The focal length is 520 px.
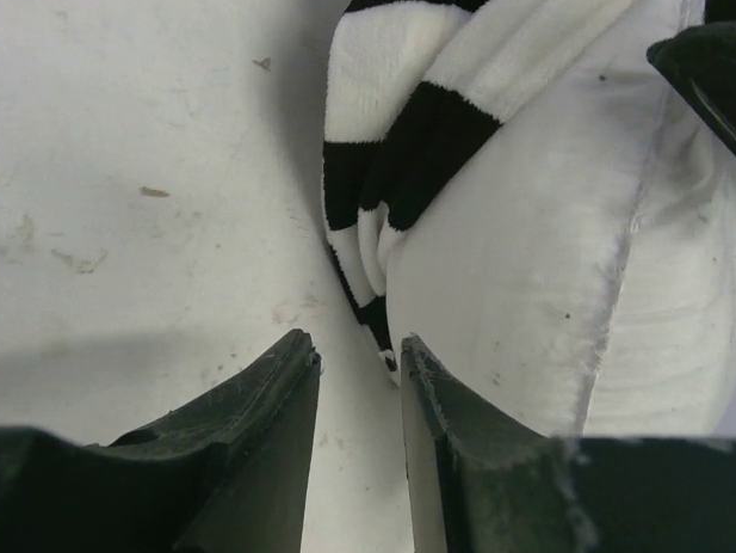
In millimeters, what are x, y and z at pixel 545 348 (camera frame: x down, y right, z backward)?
(28, 70, -203)

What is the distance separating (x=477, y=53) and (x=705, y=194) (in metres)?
0.101

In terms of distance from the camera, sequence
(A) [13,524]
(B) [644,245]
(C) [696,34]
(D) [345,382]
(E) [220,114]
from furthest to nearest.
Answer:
1. (D) [345,382]
2. (E) [220,114]
3. (B) [644,245]
4. (C) [696,34]
5. (A) [13,524]

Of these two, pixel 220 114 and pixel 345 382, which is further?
pixel 345 382

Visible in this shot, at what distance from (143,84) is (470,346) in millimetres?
174

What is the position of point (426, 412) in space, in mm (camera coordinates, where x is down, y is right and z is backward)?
(23, 10, -88)

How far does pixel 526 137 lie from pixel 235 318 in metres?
0.154

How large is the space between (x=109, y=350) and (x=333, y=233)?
0.111 meters

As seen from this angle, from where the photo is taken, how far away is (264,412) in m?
0.089

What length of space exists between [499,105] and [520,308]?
0.081m

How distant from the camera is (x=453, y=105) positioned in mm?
208

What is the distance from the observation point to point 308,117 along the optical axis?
0.938ft

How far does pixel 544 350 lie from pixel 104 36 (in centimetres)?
21.0

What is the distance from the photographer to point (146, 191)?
212 millimetres

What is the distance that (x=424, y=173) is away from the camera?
221 mm

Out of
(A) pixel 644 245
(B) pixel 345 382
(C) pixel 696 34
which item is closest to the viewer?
(C) pixel 696 34

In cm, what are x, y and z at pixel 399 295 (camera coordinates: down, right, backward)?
(0.9, 1.5, -24.5)

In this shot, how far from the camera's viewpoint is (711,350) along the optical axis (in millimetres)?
205

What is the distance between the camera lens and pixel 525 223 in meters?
0.200

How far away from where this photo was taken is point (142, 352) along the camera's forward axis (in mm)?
212

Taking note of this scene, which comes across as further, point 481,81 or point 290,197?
point 290,197

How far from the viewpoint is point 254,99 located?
10.10 inches

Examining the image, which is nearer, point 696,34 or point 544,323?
point 696,34
